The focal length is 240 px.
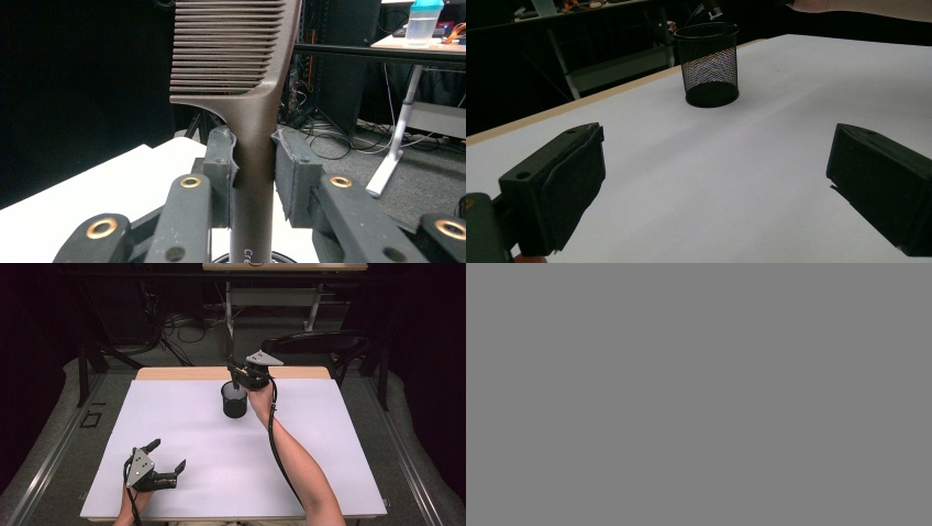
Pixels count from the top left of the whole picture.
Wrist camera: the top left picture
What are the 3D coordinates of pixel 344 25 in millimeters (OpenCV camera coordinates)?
(661, -624, 1403)

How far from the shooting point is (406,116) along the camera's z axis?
1.246 metres

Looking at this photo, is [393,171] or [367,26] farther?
[393,171]

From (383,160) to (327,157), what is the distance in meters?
0.324

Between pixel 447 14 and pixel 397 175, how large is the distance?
85.2 centimetres

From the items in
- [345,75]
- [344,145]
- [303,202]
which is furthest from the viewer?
[344,145]

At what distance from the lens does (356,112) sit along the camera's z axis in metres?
1.441

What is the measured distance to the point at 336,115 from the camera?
166.4 centimetres

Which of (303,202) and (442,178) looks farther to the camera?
(442,178)

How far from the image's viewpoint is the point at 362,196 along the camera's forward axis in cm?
6.3

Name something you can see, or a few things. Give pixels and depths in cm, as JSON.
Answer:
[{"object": "brown comb", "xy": [242, 66], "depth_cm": 9.4}]

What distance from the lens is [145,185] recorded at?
39.5cm

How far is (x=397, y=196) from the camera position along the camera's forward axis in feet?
3.878

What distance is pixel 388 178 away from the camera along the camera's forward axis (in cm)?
125.7

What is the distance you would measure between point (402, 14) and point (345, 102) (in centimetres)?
55.4

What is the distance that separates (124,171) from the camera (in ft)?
1.422

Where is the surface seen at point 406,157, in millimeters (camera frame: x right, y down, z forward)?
(1066, 162, 1457)
